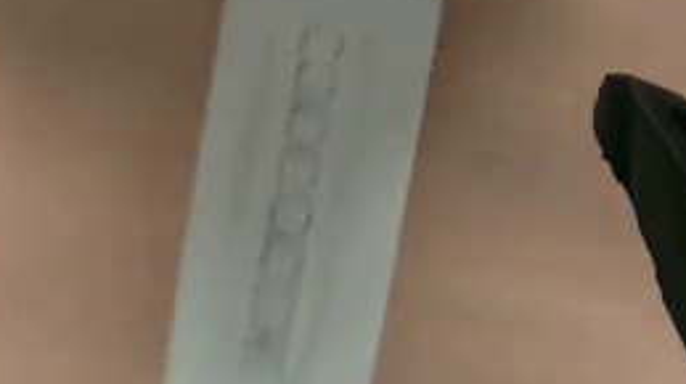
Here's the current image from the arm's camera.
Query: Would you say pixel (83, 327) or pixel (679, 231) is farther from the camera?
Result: pixel (83, 327)
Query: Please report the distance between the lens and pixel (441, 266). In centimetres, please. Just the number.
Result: 19.3
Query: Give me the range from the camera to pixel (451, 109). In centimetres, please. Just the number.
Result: 19.1
